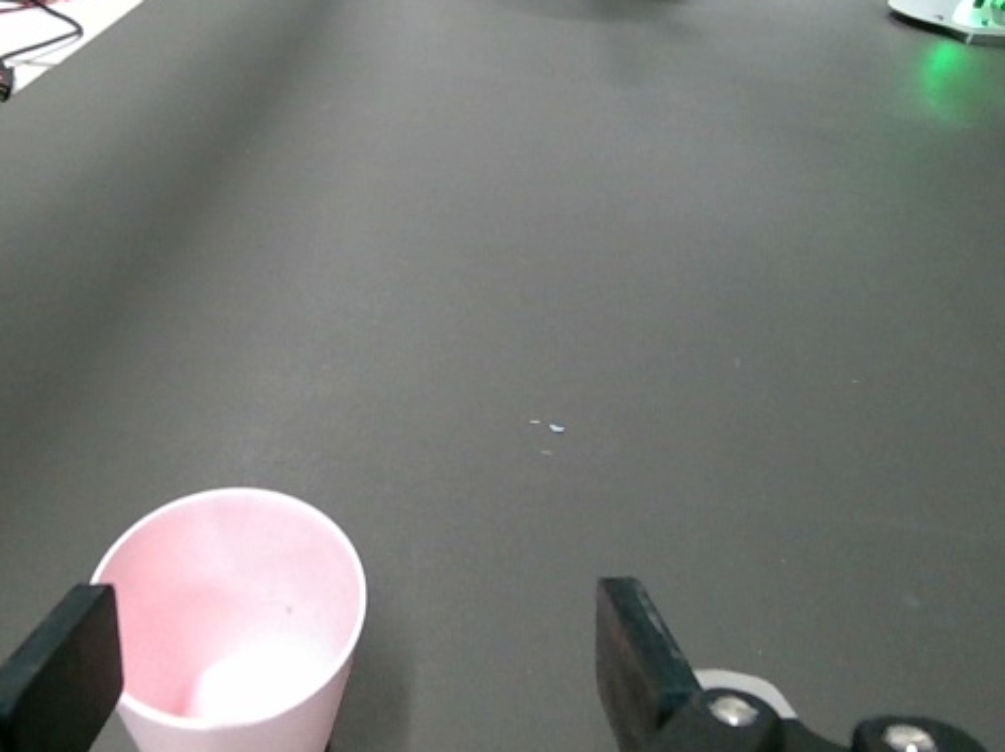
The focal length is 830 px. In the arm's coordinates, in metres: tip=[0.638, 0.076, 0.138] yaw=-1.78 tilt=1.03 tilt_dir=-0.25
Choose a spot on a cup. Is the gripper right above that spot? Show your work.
Cup: pixel (236, 650)
Spot straight below the gripper: below the picture
Offset right in the picture ≈ -0.045 m
Offset up in the picture ≈ 0.073 m
Picture right, in the arm's axes = (cos(yaw), sin(yaw)) = (cos(-1.78), sin(-1.78)) = (-0.208, -0.978)
Picture up, in the arm's axes = (-sin(yaw), cos(yaw)) = (0.978, -0.208)
Move = offset right * picture right + offset up * picture up = -0.045 * (-0.208, -0.978) + 0.073 * (0.978, -0.208) = (0.081, 0.029) m
Goal = tip + move = (0.638, 0.076) + (0.081, 0.029) = (0.719, 0.105) m
Distance to move = sqrt(0.081^2 + 0.029^2) = 0.086 m
Lined up (within 0.02 m)? 0.086 >= 0.02, so no
